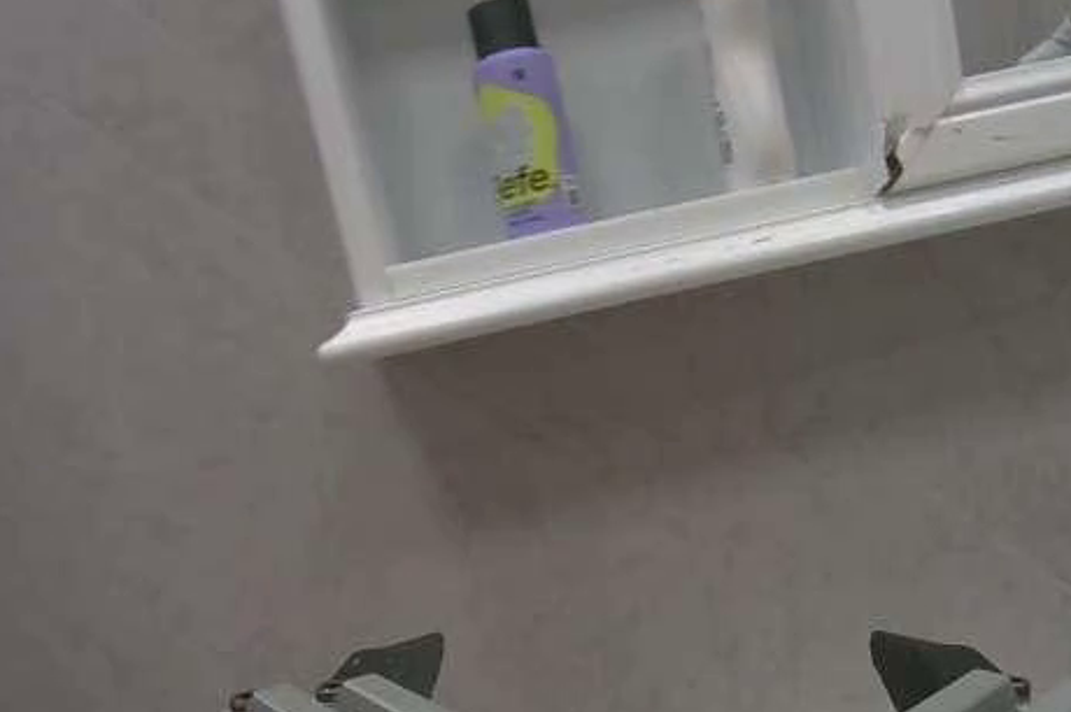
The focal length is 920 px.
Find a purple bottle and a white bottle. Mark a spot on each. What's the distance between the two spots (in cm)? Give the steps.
Purple bottle: pixel (520, 136), depth ≈ 47.0 cm
White bottle: pixel (736, 45), depth ≈ 47.8 cm
Gap across the image ≈ 12.3 cm
Depth gap = 47.8 - 47.0 = 0.8 cm
Straight-line distance = √(gap across the image² + depth gap²) = √(12.3² + 0.8²) = 12.3 cm
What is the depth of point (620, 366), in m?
0.580
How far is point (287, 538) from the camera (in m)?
0.581
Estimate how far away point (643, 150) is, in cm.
56.3
